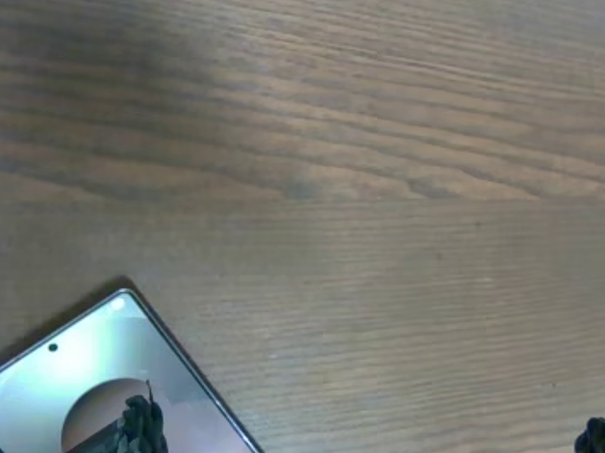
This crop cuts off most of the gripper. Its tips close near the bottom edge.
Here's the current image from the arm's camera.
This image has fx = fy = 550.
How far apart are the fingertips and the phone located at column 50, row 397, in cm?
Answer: 19.1
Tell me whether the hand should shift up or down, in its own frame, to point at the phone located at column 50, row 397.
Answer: down
